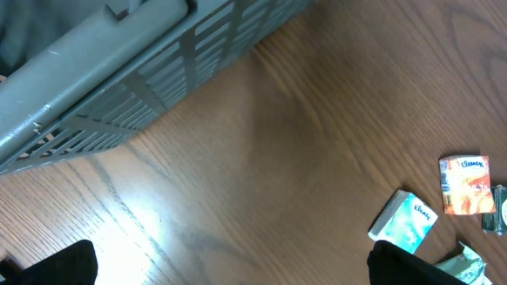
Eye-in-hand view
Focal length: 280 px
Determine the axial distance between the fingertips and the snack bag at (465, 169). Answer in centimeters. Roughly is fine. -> 24 centimeters
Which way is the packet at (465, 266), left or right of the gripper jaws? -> right
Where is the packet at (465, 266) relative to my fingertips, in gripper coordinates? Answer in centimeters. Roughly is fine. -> 30 centimeters right, 21 centimeters down and 19 centimeters forward
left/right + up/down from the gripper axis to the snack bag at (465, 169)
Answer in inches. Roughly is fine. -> 12 inches right and 4 inches down
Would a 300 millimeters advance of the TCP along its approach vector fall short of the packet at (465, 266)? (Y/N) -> N
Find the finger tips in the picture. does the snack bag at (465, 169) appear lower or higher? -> higher
